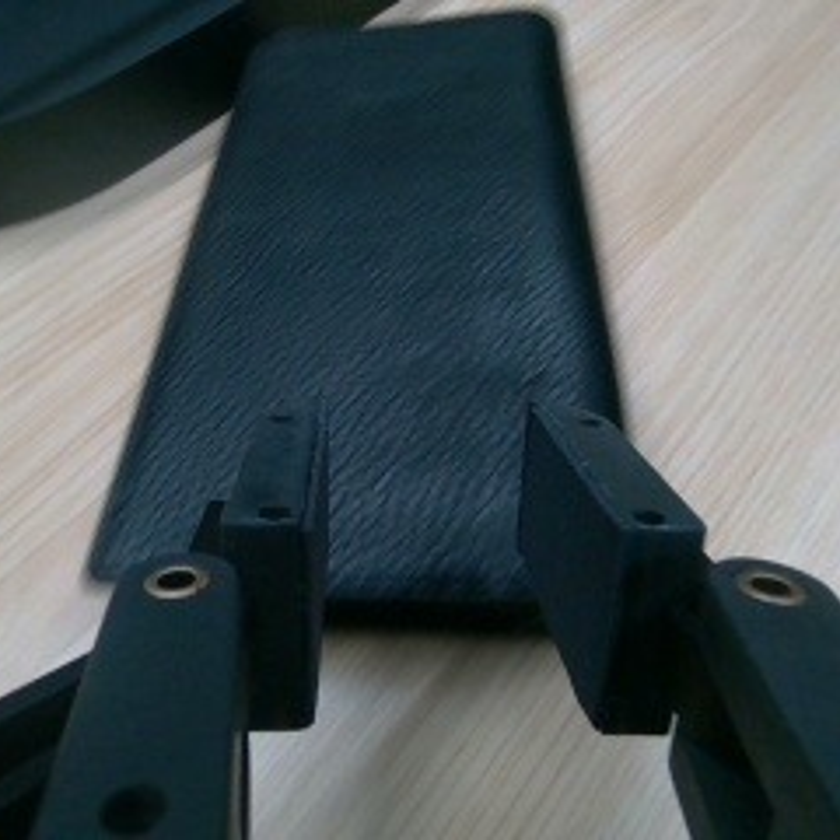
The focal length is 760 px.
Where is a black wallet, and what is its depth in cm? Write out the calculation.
Location: (386, 299)
Endpoints: (190, 255), (617, 392)
Size in the image = √((617 - 190)² + (392 - 255)²) = 448 px
True size ≈ 10.3 cm
Depth = focal length × true size / size in the image = 760 × 10.3 / 448 = 17.5 cm
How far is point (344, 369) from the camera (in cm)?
15.8
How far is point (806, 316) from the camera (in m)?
0.172
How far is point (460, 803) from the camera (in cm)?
12.1
